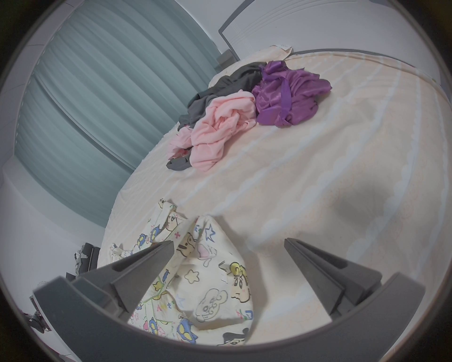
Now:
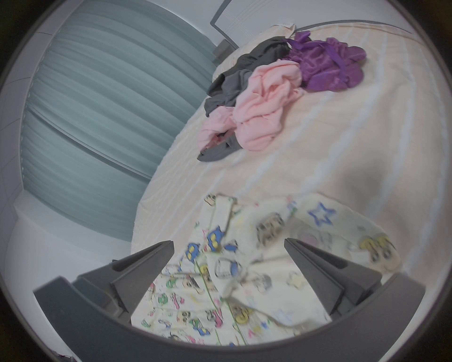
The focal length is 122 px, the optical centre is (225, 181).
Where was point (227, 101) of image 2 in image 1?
[190, 123]
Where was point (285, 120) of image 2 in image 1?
[229, 149]
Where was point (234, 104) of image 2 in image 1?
[193, 128]
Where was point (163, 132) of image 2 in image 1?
[153, 127]
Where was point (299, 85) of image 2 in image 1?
[252, 117]
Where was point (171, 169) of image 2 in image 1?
[150, 167]
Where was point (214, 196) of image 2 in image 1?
[163, 201]
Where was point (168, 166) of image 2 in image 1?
[149, 163]
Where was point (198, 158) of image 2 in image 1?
[167, 165]
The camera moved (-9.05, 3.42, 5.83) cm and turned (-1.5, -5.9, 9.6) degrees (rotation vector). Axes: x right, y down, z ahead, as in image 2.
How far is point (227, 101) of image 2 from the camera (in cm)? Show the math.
In image 1: (190, 123)
Lens distortion: too large to triangulate
Depth by eye ≈ 24.5 cm
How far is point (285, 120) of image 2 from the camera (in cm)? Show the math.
In image 1: (229, 149)
Lens distortion: too large to triangulate
Depth by eye ≈ 20.3 cm
